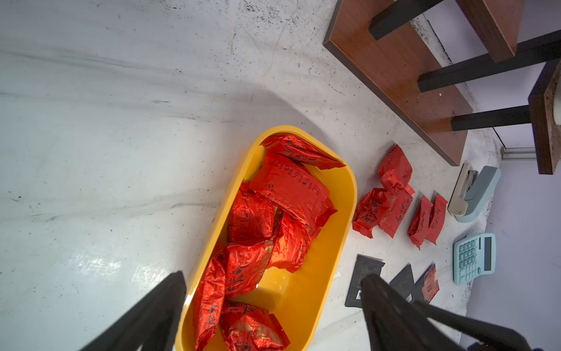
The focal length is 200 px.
1. Quick one: the point at [327, 199] or the point at [397, 136], which is farther out from the camera?
The point at [397, 136].
2. From the camera, how far is the point at [422, 319]? Roughly is fine.
7 centimeters.
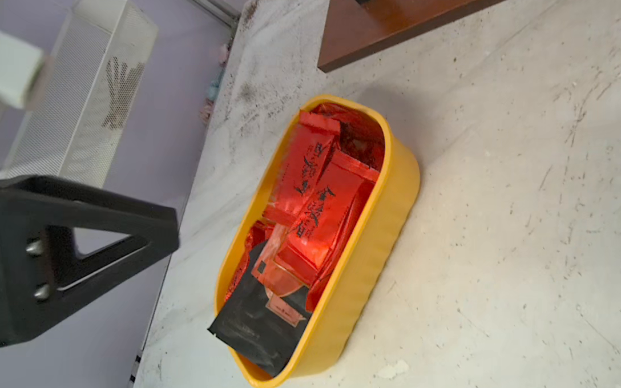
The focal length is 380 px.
3. Quick one: the point at [329, 86] or the point at [223, 53], which is farther out from the camera?
The point at [223, 53].
4. From the camera, how far is the point at [458, 196]? Roughly is fine.
31 centimeters.
